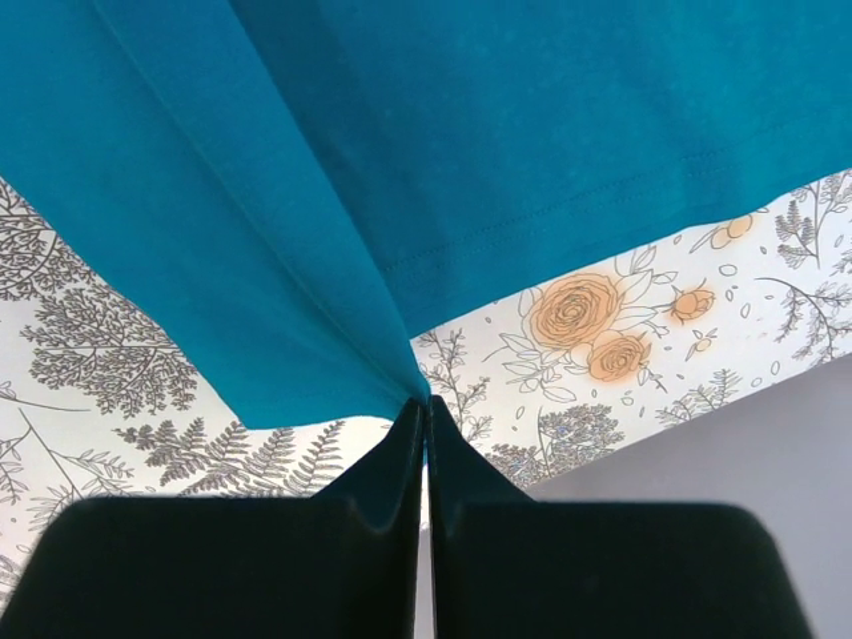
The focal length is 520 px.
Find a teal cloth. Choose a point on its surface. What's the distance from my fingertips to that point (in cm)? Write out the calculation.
Where the fingertips would meet: pixel (421, 392), depth ≈ 14.9 cm
Teal cloth: pixel (312, 180), depth ≈ 14.3 cm
Forward = object depth - fingertip depth = 14.3 - 14.9 = -0.6 cm
Right of the fingertips ≈ -3.0 cm
Down from the fingertips ≈ -5.9 cm
Total distance = √(forward² + right² + down²) = √((-0.6)² + (-3.0)² + (-5.9)²) = 6.6 cm
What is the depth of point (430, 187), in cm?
16.7
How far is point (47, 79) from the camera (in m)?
0.127
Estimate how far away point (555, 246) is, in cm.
19.0
